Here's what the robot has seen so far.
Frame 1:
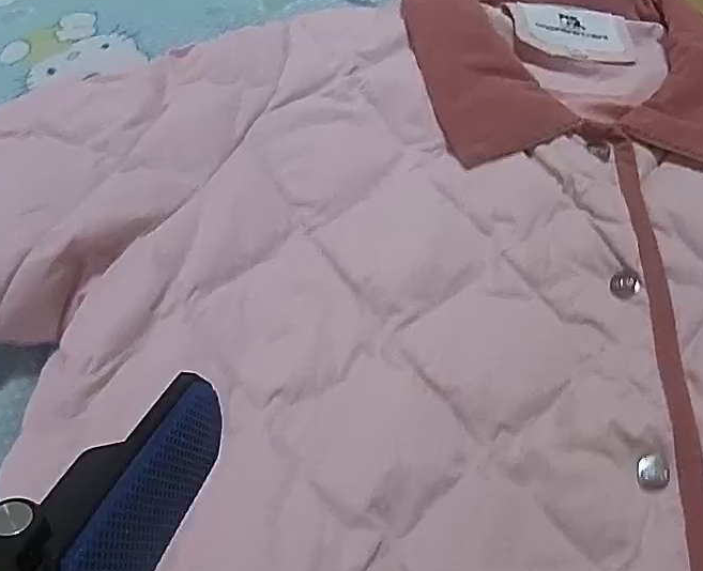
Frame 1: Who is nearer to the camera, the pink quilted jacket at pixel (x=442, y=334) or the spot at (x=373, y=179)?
the pink quilted jacket at pixel (x=442, y=334)
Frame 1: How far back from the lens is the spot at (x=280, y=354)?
29.1 centimeters
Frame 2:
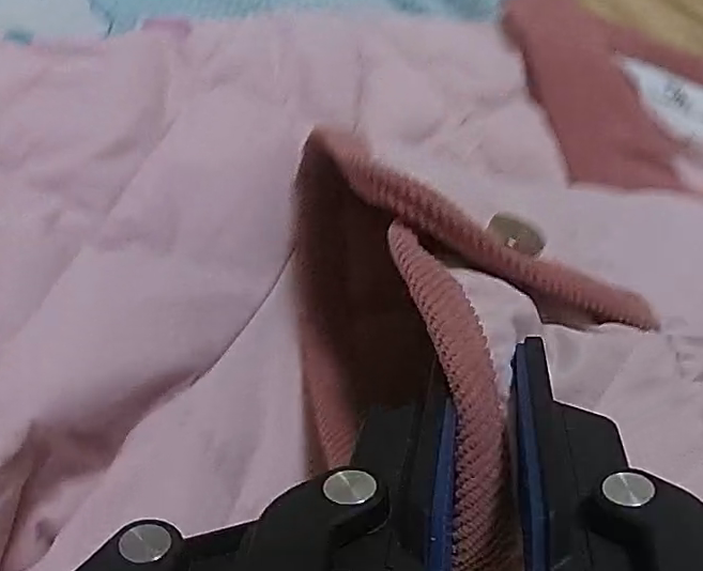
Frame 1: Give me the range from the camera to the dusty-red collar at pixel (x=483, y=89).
36.7 centimeters
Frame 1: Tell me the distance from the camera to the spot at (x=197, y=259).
31.4 centimeters
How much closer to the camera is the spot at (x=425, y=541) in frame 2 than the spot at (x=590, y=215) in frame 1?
25.4 centimeters
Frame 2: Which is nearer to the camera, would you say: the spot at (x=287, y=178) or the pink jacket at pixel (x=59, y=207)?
the pink jacket at pixel (x=59, y=207)
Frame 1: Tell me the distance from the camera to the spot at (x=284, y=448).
26.5 centimeters
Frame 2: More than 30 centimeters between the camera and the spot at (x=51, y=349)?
no
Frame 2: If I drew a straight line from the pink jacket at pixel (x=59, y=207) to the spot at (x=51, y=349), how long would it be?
4.7 centimeters
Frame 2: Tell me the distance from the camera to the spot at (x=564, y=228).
20.9 centimeters
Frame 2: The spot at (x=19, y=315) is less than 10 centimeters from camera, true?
no
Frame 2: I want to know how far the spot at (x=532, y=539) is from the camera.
7.4 centimeters
